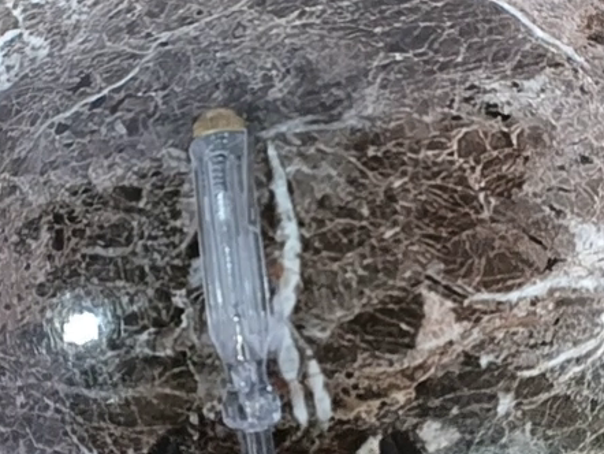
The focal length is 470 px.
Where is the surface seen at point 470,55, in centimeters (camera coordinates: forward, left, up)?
(12.6, -5.0, 5.0)

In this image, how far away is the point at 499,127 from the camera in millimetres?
122

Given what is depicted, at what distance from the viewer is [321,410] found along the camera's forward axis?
10.8cm

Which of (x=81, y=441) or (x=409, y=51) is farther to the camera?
(x=409, y=51)

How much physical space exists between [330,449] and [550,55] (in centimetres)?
13.1

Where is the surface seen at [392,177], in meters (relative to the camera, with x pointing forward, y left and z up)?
(0.118, -0.023, 0.013)

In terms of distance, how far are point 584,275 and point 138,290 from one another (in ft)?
0.40

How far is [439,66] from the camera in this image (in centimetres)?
12.5

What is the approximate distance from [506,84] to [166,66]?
98mm

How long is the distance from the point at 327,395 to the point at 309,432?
0.034 feet

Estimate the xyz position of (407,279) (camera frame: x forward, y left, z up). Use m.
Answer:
(0.114, -0.026, -0.013)

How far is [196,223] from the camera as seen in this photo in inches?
4.47

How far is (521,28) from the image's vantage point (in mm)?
129

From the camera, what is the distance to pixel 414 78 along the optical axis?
123 millimetres

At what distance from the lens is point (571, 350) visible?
4.44 inches

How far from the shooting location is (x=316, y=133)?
0.391 ft

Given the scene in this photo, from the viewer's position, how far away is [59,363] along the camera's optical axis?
0.346 feet

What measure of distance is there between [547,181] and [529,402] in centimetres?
6.1

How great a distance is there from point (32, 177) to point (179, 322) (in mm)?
58
